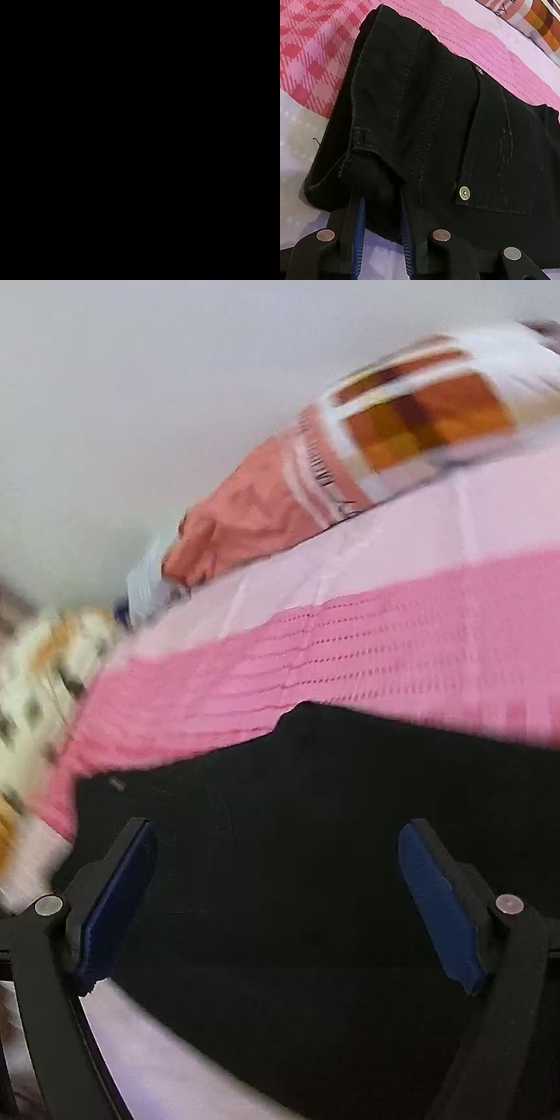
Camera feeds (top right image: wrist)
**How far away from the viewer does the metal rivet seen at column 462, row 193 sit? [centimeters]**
Maybe 16.1 cm.

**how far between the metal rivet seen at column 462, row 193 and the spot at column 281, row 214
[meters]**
Just about 0.117 m.

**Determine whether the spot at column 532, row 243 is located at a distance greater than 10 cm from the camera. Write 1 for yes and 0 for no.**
1

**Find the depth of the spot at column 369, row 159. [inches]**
Roughly 4.3 in.

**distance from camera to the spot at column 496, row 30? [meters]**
The spot at column 496, row 30 sits about 0.421 m away.

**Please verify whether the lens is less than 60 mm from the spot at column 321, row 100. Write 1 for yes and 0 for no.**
0

